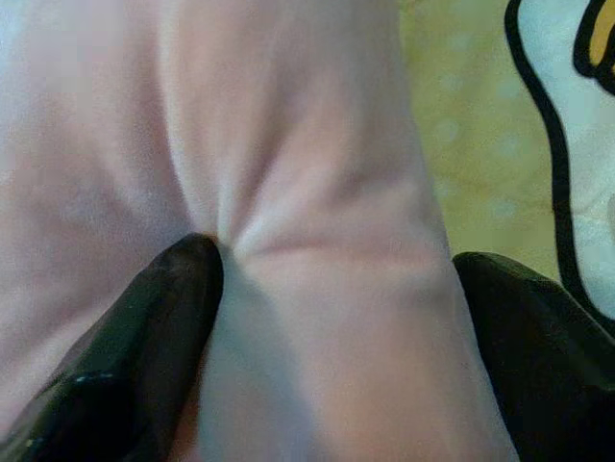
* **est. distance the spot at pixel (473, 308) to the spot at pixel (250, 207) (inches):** 2.2
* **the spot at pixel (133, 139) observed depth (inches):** 3.6
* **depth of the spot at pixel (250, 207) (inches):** 3.5
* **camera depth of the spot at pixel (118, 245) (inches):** 3.7
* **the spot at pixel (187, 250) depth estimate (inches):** 3.3
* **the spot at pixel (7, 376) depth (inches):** 3.2
